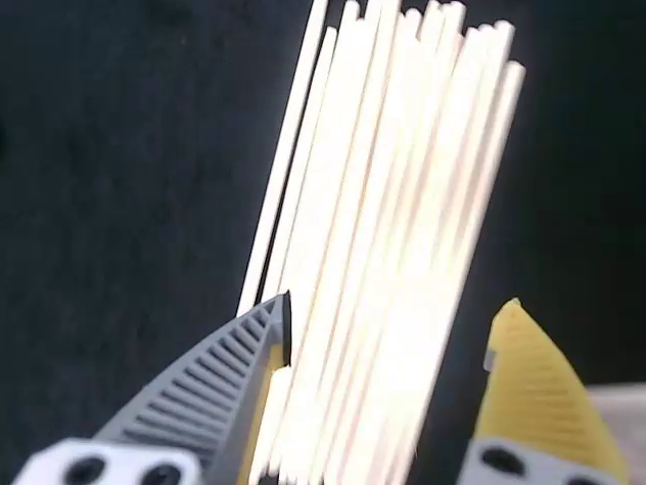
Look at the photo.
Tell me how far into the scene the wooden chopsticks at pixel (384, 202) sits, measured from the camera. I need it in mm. 177 mm
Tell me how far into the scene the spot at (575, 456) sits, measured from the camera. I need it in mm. 78 mm
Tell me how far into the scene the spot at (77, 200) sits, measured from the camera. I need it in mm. 180 mm
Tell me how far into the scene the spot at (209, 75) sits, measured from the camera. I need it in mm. 170 mm
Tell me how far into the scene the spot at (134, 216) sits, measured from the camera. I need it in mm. 180 mm
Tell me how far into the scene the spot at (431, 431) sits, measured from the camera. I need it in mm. 191 mm
